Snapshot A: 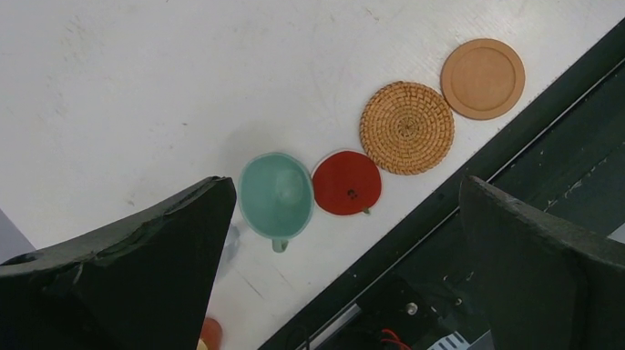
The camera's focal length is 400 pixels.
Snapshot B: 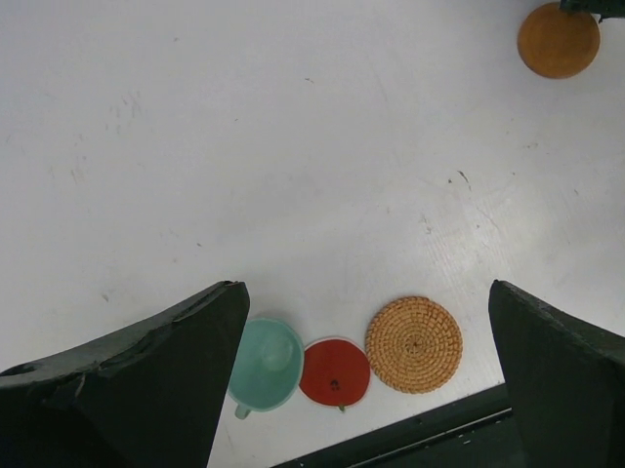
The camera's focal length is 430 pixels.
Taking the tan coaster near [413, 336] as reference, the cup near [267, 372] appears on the left side in the photo.
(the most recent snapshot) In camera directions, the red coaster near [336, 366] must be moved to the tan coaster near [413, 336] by 87 mm to the right, 37 mm up and 10 mm back.
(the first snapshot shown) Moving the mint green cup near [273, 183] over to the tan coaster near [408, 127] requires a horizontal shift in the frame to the right.
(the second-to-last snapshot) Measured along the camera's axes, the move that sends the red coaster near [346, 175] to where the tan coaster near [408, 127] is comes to 71 mm to the right, 57 mm up and 19 mm back.
